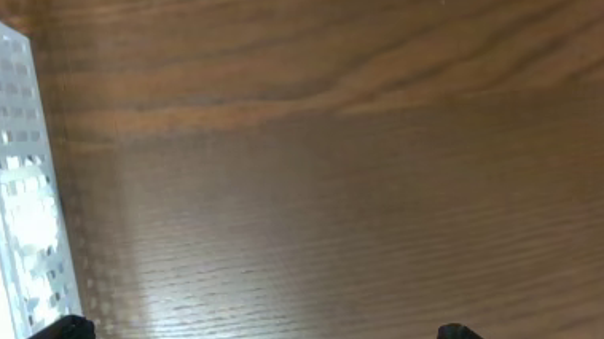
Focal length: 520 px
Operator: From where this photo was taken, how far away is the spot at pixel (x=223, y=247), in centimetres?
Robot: Depth: 33 centimetres.
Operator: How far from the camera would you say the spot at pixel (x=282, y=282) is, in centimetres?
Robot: Close to 34 centimetres.
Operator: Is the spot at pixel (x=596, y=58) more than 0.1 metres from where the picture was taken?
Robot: Yes
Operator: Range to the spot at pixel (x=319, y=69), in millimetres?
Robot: The camera is 325 millimetres from the spot at pixel (x=319, y=69).
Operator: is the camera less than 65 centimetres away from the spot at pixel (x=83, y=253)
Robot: Yes
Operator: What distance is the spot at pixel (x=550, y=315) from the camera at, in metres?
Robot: Approximately 0.35 metres.
